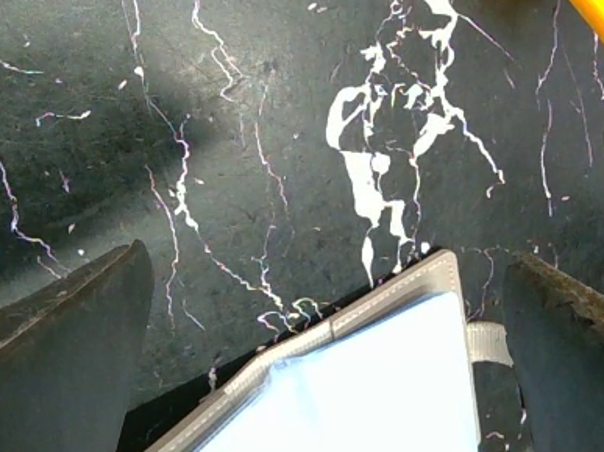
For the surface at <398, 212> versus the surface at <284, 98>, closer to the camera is the surface at <284, 98>.
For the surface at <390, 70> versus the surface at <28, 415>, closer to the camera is the surface at <28, 415>.
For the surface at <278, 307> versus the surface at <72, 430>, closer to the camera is the surface at <72, 430>.
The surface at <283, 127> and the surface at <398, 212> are 0.06 meters apart.
